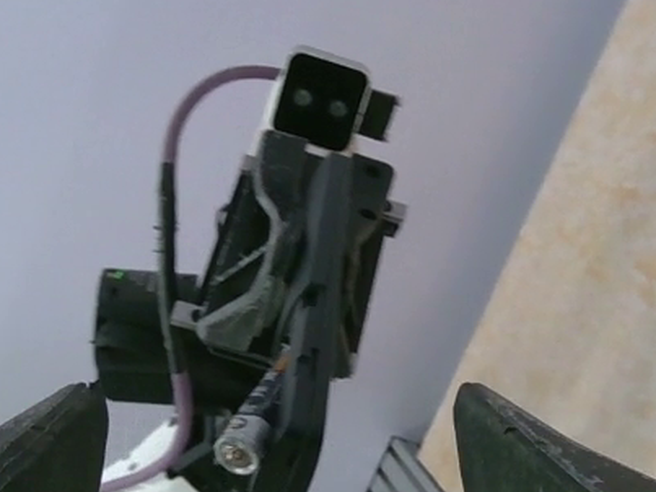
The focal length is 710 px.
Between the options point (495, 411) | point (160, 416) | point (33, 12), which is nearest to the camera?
point (495, 411)

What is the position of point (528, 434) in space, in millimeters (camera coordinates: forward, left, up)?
(110, -31, -30)

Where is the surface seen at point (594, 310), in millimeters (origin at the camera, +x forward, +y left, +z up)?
(598, -224, -55)

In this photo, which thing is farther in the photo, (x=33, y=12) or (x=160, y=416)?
(x=160, y=416)

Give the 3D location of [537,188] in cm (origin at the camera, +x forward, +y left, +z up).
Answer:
(81.6, -23.7, 6.4)

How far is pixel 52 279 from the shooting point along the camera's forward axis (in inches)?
27.74

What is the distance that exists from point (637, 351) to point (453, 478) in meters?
0.235

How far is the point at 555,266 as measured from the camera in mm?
673

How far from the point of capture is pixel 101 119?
693mm

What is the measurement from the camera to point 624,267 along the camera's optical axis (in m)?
0.586

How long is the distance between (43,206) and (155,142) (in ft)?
0.421

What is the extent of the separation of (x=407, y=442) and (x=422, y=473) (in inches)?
3.17

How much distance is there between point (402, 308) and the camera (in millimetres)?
804

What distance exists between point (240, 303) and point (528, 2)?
65.1 centimetres

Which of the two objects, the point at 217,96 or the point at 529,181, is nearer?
the point at 217,96

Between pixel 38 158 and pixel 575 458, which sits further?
pixel 38 158

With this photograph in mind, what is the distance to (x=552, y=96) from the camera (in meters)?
0.802

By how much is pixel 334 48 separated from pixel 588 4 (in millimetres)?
287

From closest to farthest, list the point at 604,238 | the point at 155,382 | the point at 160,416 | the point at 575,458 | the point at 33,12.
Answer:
the point at 575,458 < the point at 155,382 < the point at 604,238 < the point at 33,12 < the point at 160,416

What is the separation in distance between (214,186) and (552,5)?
41.2cm

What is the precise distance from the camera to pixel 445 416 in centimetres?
74.0

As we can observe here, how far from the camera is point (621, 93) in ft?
2.250

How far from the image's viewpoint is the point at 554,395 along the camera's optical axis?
0.601m
